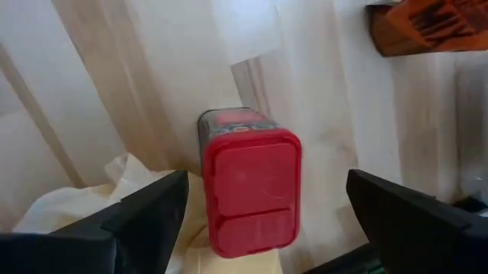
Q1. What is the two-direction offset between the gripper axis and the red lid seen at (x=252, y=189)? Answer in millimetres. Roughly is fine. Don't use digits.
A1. Eight millimetres to the left, one millimetre down.

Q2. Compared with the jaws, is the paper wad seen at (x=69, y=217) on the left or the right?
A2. Left.

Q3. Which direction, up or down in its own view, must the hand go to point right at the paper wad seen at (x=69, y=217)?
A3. Down.

